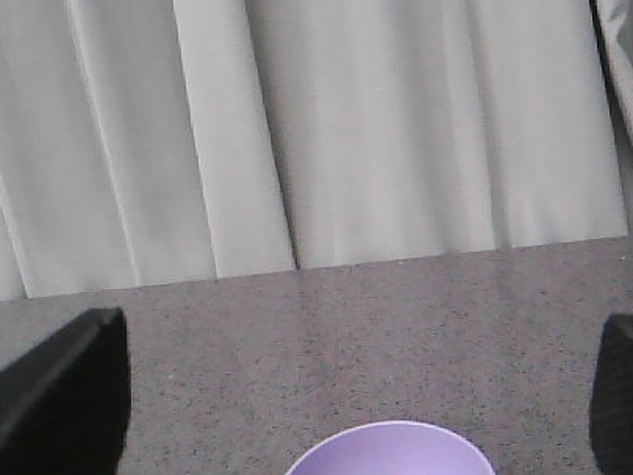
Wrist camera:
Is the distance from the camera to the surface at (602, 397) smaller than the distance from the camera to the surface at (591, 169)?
yep
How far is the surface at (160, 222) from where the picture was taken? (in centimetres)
It's about 92.0 cm away.
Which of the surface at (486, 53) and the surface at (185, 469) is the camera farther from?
The farther one is the surface at (486, 53).
